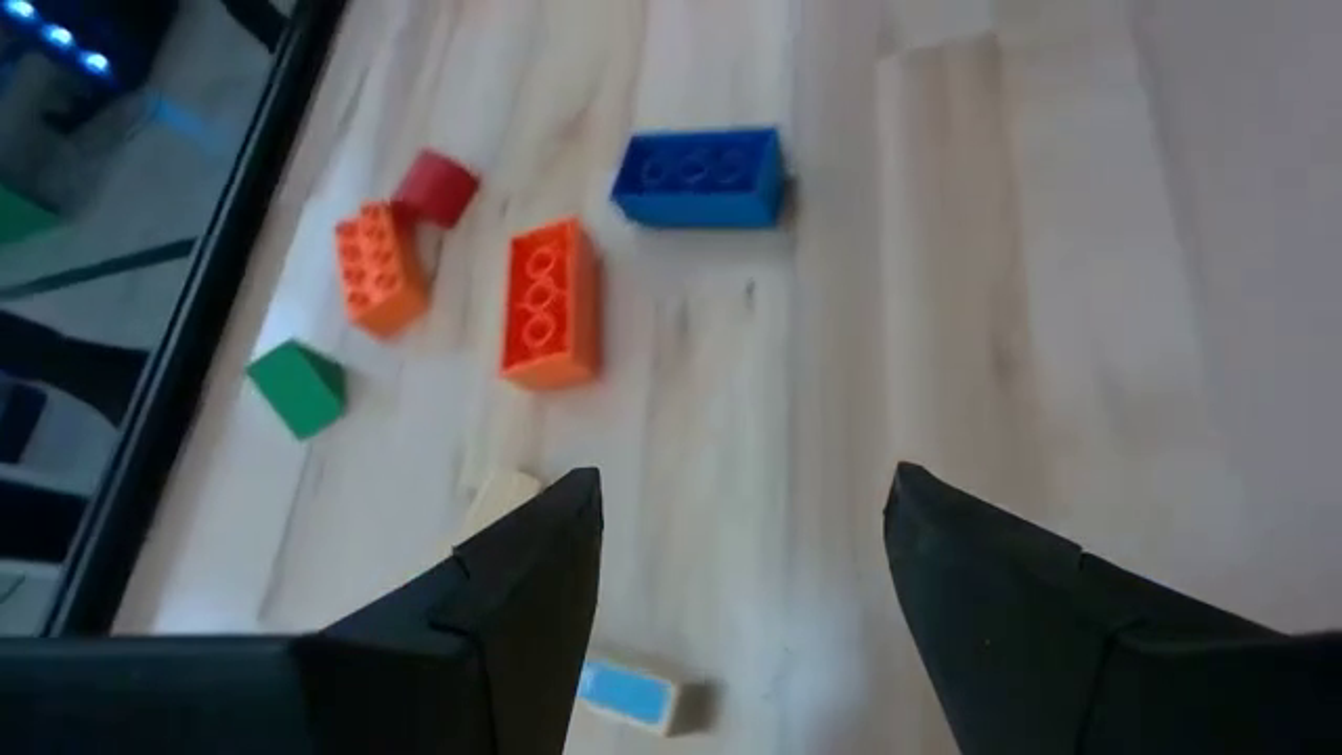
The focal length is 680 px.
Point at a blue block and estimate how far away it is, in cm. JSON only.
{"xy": [697, 177], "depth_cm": 26.0}
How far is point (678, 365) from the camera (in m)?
0.256
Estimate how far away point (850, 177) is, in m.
0.259
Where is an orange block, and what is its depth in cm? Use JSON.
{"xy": [380, 269], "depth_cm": 31.6}
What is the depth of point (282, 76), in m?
0.435
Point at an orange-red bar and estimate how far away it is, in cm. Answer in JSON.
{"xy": [550, 305], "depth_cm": 26.3}
